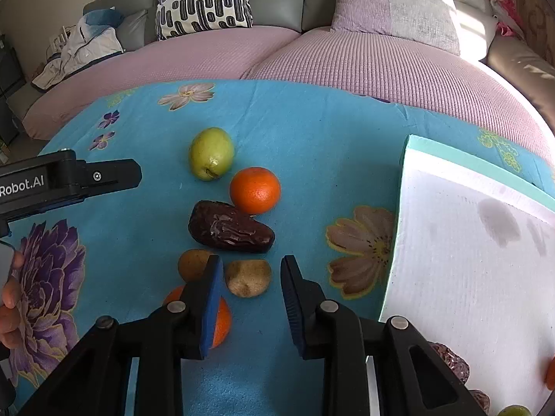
Q1. From what you can see, is the green fruit located at (x=212, y=151) narrow enough to fit between fingers opened to 2cm?
A1. no

Q2. depth check: moving the small brown fruit located at (x=246, y=278) to the green fruit located at (x=212, y=151), does it go closer to the camera or farther from it?
A2. farther

Q3. Imagine sliding the tangerine located at (x=255, y=187) to where the green fruit located at (x=212, y=151) is: how far left/right, up/down and forward/back does it go, by the camera's axes? In centimetres, please.
A3. 3.3cm left; 3.1cm up; 2.6cm forward

Q4. Relative to the photo, should the tangerine be pushed down or up so it arrives at the small brown fruit located at (x=246, y=278)?
A4. down

